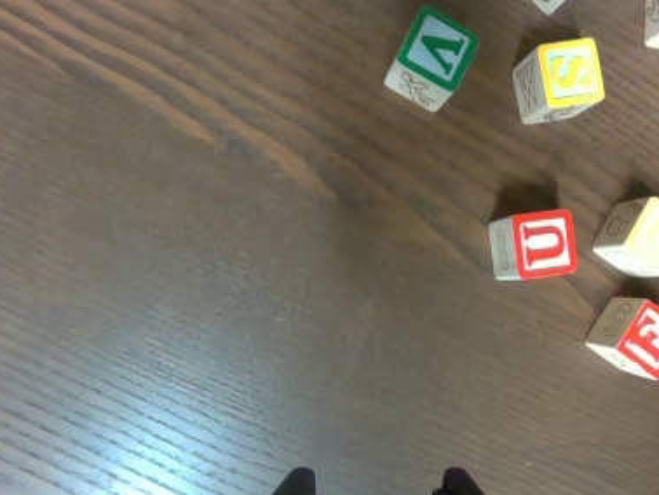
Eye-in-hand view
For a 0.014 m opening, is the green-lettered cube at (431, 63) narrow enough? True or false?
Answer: false
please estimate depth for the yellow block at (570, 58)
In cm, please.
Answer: around 26.4 cm
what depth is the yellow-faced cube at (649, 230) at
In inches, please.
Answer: around 10.7 in
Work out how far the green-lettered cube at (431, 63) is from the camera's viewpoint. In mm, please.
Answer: around 253 mm
